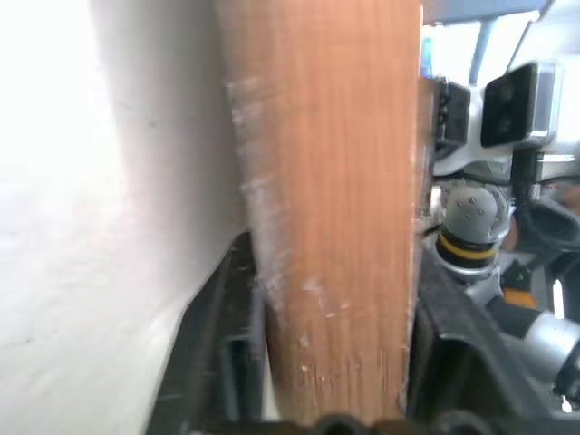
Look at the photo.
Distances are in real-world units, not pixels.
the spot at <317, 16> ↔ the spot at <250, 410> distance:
6.5 centimetres
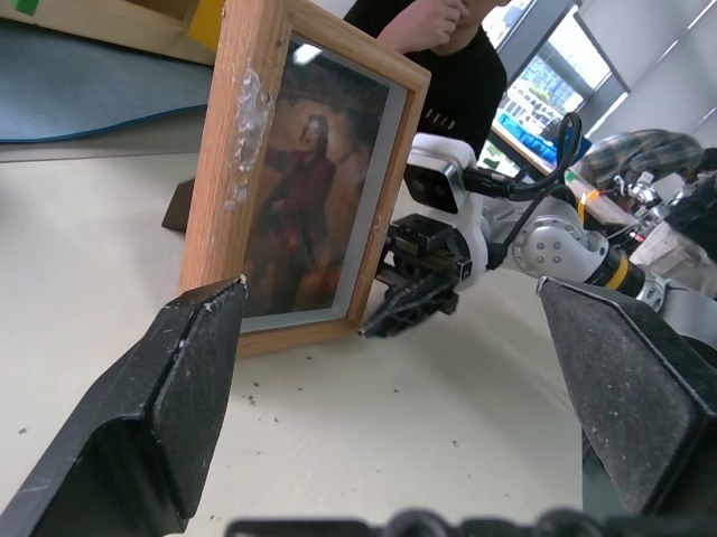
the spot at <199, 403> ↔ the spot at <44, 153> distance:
28.8 centimetres
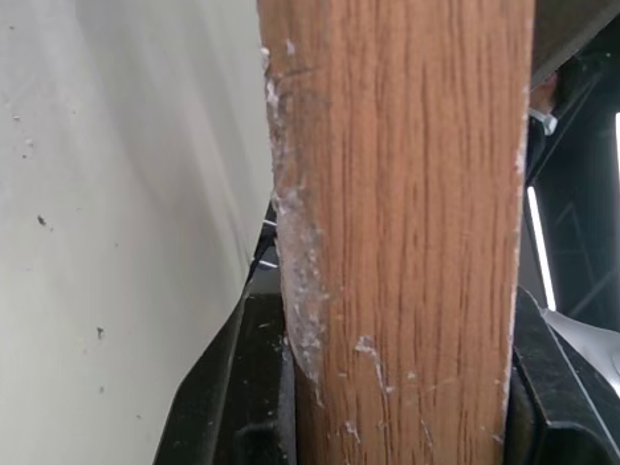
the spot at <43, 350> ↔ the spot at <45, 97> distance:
9.7 centimetres
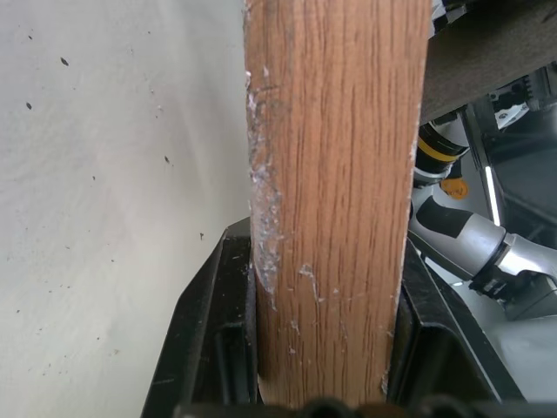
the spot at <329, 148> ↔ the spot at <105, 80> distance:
14.2 centimetres
